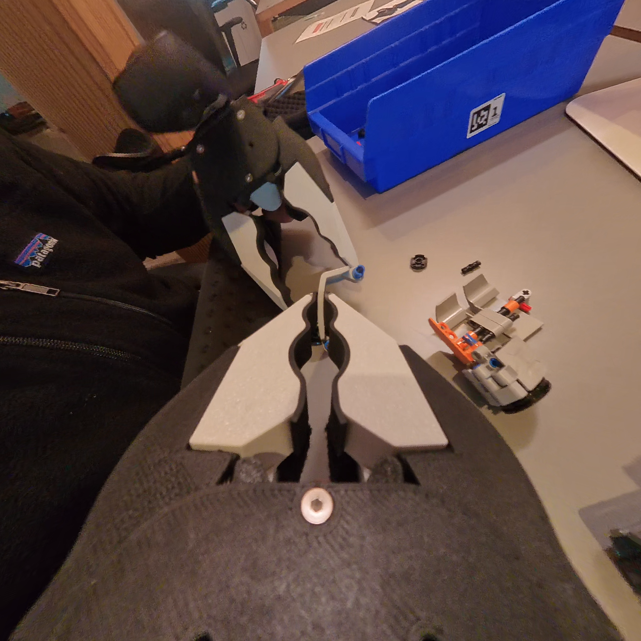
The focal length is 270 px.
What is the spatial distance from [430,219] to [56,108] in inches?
26.31

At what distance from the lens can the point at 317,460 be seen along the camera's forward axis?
0.635 feet

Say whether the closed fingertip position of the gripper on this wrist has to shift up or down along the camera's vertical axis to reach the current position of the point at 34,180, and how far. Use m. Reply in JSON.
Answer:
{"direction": "up", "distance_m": 0.109}

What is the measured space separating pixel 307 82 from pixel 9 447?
1.643 ft

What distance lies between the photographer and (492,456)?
0.202 ft

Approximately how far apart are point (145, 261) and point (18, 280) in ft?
1.849

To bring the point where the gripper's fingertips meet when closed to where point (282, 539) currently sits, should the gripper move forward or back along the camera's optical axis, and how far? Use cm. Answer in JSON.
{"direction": "back", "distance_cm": 10.7}

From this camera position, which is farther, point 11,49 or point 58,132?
point 58,132

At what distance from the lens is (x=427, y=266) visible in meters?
0.256

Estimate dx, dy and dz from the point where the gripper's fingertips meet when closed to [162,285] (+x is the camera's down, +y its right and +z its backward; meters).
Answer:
(-0.027, -0.189, -0.168)

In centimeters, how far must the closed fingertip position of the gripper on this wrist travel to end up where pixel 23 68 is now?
67.5

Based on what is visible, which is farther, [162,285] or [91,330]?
[162,285]

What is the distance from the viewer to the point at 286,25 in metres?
1.336

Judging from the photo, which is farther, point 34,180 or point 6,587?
point 34,180

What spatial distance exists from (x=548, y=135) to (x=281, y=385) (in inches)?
16.38

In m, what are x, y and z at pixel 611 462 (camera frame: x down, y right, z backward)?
(0.078, 0.160, -0.148)

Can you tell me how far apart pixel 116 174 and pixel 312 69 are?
30.5 centimetres

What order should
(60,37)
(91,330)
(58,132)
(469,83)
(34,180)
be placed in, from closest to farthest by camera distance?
(91,330)
(34,180)
(469,83)
(60,37)
(58,132)

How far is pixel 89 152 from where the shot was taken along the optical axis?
53.3 cm

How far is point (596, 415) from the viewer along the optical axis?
0.525ft

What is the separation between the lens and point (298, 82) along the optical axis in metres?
0.688

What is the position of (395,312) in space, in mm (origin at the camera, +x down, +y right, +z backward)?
(-7, 67, -240)

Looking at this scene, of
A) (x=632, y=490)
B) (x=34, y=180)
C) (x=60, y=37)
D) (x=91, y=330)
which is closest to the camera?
(x=632, y=490)

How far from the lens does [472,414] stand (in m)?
0.071

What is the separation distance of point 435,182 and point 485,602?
1.194ft

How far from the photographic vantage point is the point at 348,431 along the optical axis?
0.231 feet

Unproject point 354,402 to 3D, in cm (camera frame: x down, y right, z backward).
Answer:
(2.3, 0.9, -7.4)
